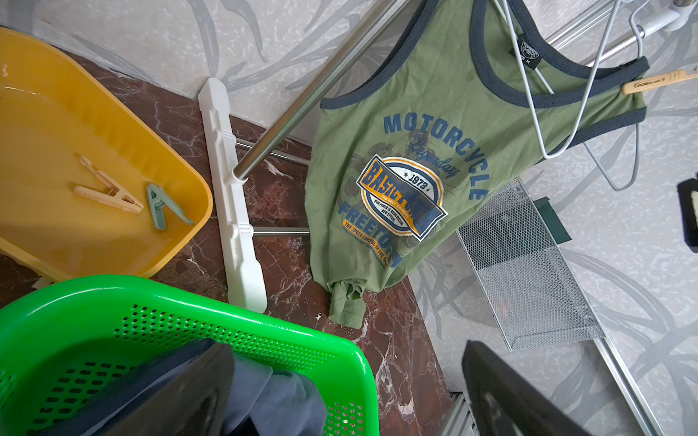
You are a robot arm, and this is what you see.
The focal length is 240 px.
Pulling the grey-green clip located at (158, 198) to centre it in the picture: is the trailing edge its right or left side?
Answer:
left
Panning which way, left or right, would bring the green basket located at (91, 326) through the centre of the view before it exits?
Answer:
left
